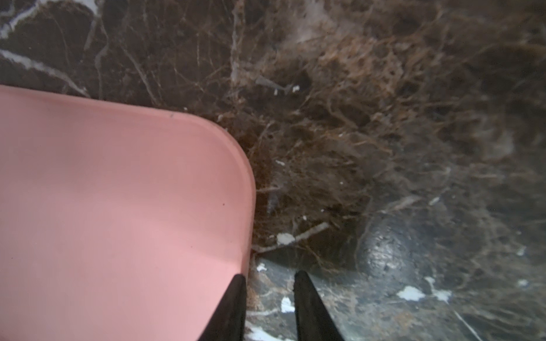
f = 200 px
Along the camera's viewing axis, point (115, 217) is 12.7cm out.
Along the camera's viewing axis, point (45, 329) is 16.2cm out.
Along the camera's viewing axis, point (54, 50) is 11.8cm out.
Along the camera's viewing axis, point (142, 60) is 10.4cm out.
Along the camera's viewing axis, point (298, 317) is 8.6cm out.
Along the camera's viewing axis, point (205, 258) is 11.4cm out.
